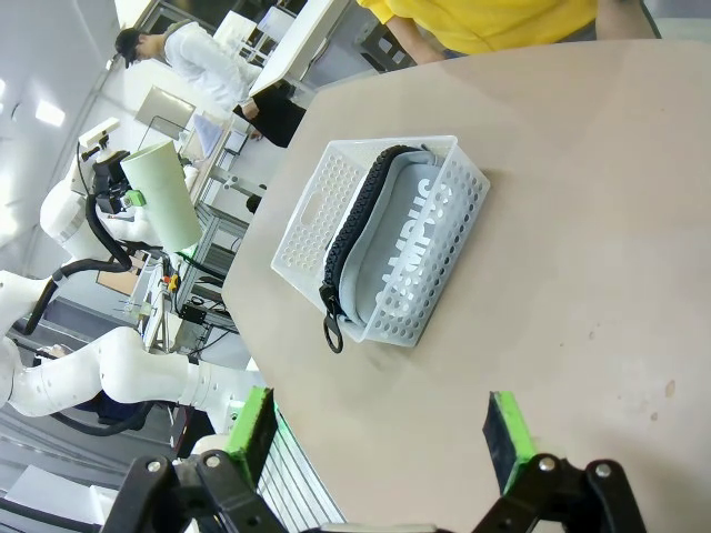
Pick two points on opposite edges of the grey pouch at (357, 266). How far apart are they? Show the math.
True size ≈ 21.6 cm
Endpoints: (325, 335), (413, 148)
Size in the image = sqrt((413 - 325)^2 + (335 - 148)^2) = 207 px
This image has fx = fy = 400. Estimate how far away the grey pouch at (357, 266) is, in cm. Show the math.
Depth = focal length * true size / size in the image = 400 * 21.6 / 207 = 41.7 cm
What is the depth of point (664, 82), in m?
0.256
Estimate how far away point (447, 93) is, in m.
0.523
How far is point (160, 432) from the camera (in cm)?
314.5
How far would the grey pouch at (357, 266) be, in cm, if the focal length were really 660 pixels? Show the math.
Depth = focal length * true size / size in the image = 660 * 21.6 / 207 = 68.9 cm
